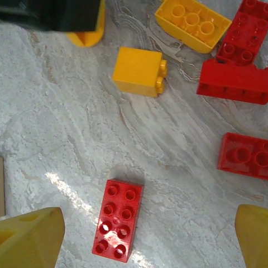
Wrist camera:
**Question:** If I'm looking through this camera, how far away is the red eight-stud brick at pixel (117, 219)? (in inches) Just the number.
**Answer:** 7.3

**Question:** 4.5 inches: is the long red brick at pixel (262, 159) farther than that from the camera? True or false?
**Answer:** True.

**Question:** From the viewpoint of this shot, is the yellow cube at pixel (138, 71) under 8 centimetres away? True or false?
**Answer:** False.

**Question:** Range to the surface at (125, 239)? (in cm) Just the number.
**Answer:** 18.3

